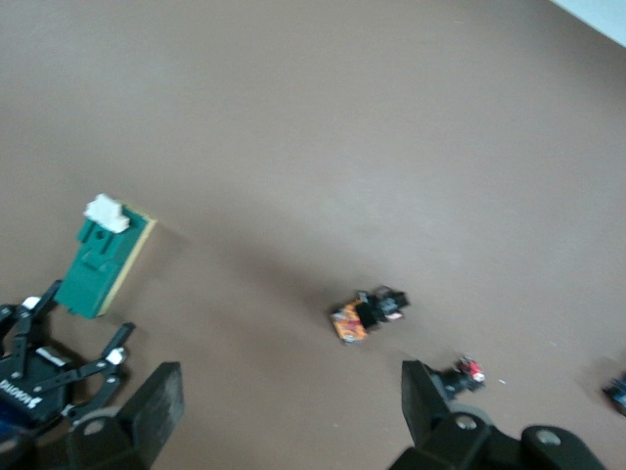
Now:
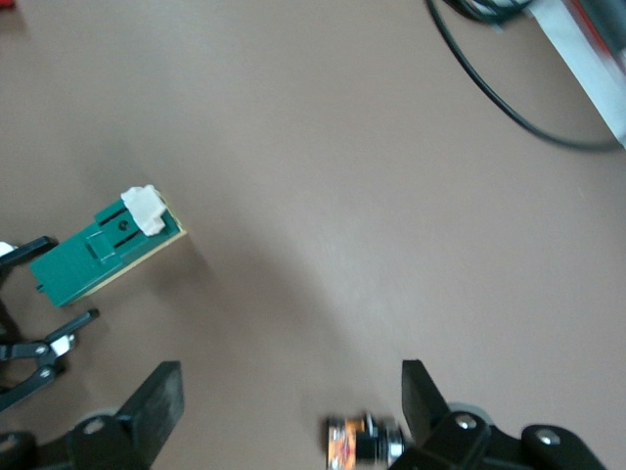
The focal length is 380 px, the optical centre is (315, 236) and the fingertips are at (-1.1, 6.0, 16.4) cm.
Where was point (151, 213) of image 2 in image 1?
[111, 214]
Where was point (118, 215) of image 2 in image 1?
[93, 229]
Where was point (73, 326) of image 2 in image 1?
[117, 339]
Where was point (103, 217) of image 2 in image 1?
[82, 236]
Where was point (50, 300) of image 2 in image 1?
[83, 318]
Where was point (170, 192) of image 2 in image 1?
[127, 194]
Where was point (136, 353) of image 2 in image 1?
[177, 341]
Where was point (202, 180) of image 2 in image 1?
[146, 173]
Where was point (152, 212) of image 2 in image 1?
[111, 213]
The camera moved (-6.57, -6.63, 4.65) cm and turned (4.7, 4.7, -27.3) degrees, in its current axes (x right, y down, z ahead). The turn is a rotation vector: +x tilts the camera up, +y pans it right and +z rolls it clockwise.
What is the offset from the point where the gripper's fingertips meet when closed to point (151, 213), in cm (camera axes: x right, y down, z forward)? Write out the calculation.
Match in image 1: (111, 214)
Lens distortion: small
With the camera's turn undone = (111, 214) rotated by (-4.7, -4.7, 27.3) degrees = (100, 142)
Disparity in y = 142 - 213 = -71 px
Pixels from centre = 142 - 236 = -94 px
Depth = (focal length × move down - pixels from centre × move ahead) / disparity = (380 × (-6.63) - (-94) × 4.65) / (-71) = (-2519.4 - (-437.1)) / (-71) = -2082.3 / (-71) = 29.3 cm
Right of the camera ≈ -12.8 cm
Down from the camera ≈ -1.7 cm
From the fingertips = (right, down, depth) - fingertips = (-12.8, -1.7, 29.3) - (-1.1, 6.0, 16.4) = (-11.7, -7.7, 12.9) cm
Between the fingers? no
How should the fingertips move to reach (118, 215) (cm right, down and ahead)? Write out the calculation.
Match in image 1: (93, 229)
Lens distortion: small
With the camera's turn undone = (93, 229) rotated by (-4.7, -4.7, 27.3) degrees = (75, 147)
Disparity in y = 147 - 215 = -68 px
Pixels from centre = 147 - 236 = -89 px
Depth = (focal length × move down - pixels from centre × move ahead) / disparity = (380 × (-6.63) - (-89) × 4.65) / (-68) = (-2519.4 - (-413.85)) / (-68) = -2105.55 / (-68) = 31.0 cm
Right of the camera = (x - centre x) × depth / focal length = (118 - 315) × 31.0 / 380 = -16.1 cm
Down from the camera = (y - centre y) × depth / focal length = (215 - 236) × 31.0 / 380 = -1.7 cm
From the fingertips = (right, down, depth) - fingertips = (-16.1, -1.7, 31.0) - (-1.1, 6.0, 16.4) = (-15.0, -7.7, 14.6) cm
Between the fingers? no
